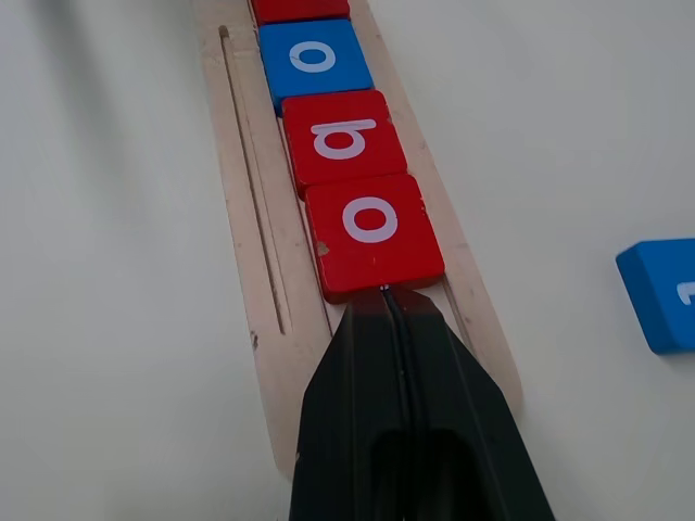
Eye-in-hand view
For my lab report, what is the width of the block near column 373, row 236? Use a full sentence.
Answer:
The block near column 373, row 236 is roughly 1.2 inches across.
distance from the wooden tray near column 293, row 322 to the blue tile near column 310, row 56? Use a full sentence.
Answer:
The distance of the wooden tray near column 293, row 322 from the blue tile near column 310, row 56 is about 3.2 inches.
